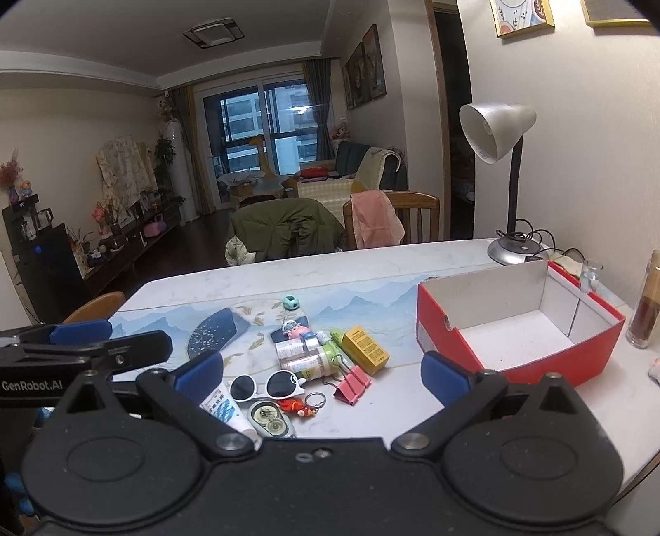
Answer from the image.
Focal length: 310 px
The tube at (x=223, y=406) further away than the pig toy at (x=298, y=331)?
Nope.
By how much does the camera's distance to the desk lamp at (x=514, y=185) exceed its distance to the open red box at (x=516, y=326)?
Approx. 199 millimeters.
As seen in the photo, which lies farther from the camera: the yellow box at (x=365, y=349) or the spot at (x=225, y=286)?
The spot at (x=225, y=286).
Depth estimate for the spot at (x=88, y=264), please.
Approx. 2349 millimeters.
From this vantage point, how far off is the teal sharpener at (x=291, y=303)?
Approx. 629 millimeters.
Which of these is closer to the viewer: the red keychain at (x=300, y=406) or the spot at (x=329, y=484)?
The spot at (x=329, y=484).
